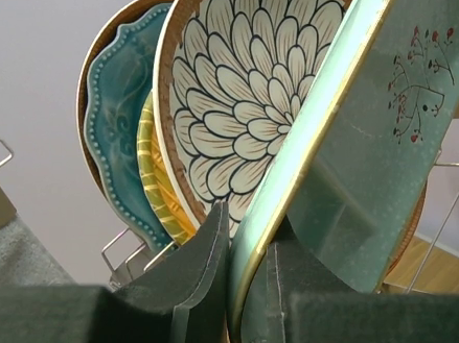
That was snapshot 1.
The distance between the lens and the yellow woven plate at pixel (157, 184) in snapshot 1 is 0.26 m.
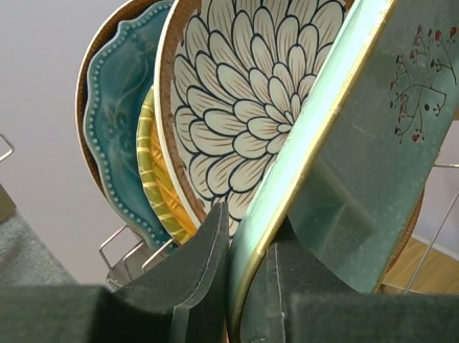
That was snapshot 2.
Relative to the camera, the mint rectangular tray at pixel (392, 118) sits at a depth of 0.17 m.
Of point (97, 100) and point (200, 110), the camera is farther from point (97, 100).
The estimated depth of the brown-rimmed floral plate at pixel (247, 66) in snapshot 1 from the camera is 0.25 m.
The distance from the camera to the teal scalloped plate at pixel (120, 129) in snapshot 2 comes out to 0.27 m.
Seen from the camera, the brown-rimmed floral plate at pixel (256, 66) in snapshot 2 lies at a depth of 0.25 m.
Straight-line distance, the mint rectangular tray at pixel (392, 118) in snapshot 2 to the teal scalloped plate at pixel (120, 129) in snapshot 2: 0.17 m.
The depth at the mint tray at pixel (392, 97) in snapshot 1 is 0.16 m.
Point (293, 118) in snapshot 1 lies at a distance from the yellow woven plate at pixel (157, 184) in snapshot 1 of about 0.09 m.
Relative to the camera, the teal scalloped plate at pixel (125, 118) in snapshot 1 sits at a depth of 0.27 m.
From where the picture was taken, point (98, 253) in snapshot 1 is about 0.65 m away.
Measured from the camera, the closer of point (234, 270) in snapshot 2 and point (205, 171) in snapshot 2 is point (234, 270) in snapshot 2.
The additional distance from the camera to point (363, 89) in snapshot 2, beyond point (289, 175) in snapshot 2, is 0.03 m.
